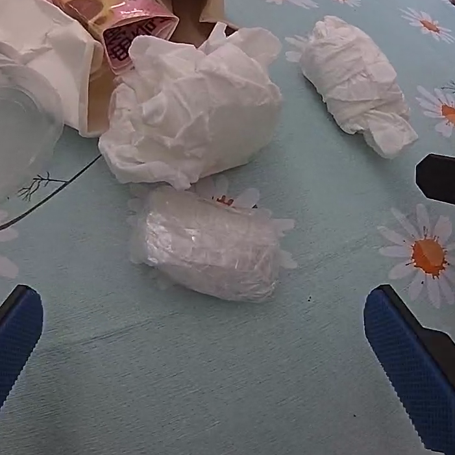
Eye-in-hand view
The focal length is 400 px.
- For a 4 cm opening, is the white tissue at x=193, y=113 narrow enough?
- no
- How far away from the viewer does the white tissue at x=193, y=113 sit?
- 12.7 cm
